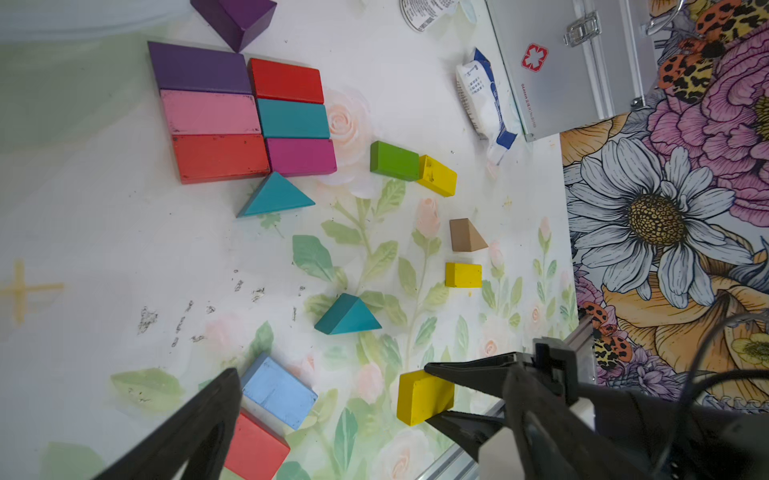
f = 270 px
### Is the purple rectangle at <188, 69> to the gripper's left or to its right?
Left.

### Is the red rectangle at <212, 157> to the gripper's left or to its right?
Left.

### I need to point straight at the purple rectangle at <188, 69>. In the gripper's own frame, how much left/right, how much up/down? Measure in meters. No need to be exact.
Left: 0.13 m, up: 0.10 m.

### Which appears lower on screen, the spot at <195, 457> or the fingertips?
The spot at <195, 457>.

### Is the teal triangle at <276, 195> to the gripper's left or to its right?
Left.

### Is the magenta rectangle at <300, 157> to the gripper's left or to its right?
Left.

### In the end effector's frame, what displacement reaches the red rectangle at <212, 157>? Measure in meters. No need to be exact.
Left: 0.12 m, up: 0.04 m, forward: 0.14 m.

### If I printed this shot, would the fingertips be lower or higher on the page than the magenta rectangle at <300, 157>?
Lower.

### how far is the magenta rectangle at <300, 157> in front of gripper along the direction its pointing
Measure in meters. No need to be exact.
0.18 m.

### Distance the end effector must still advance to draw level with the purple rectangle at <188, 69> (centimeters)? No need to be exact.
16 cm.

